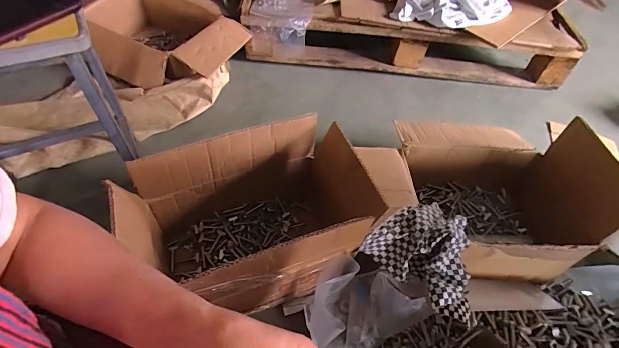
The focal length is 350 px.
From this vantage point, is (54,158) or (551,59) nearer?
(54,158)

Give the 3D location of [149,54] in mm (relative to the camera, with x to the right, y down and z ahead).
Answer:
(-441, -329, 958)

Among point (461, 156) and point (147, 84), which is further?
point (147, 84)

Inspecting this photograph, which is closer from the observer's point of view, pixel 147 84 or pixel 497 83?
pixel 147 84

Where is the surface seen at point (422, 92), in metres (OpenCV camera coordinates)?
(0.379, -0.274, 1.167)

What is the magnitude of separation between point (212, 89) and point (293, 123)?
470mm

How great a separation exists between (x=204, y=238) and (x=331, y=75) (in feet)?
2.374

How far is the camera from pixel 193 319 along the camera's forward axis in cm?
24.9

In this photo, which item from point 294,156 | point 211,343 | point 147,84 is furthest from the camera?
point 147,84

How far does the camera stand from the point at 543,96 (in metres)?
1.265

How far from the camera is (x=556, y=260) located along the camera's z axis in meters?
0.669

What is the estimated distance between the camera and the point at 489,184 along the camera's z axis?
863 millimetres

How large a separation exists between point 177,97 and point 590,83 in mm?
1501

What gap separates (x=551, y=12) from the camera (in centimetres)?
121.2

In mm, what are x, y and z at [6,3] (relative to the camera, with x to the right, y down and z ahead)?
(-438, -246, 502)

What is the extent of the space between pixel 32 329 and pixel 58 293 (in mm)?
30

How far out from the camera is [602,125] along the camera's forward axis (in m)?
1.206

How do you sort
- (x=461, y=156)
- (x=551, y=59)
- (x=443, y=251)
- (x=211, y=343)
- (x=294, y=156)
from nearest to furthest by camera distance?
1. (x=211, y=343)
2. (x=443, y=251)
3. (x=294, y=156)
4. (x=461, y=156)
5. (x=551, y=59)

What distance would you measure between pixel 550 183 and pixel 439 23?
22.71 inches

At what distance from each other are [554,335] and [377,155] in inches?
18.36

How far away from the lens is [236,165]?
669 millimetres

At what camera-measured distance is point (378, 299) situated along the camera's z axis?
60.6cm

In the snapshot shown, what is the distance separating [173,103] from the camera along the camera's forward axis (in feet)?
3.282
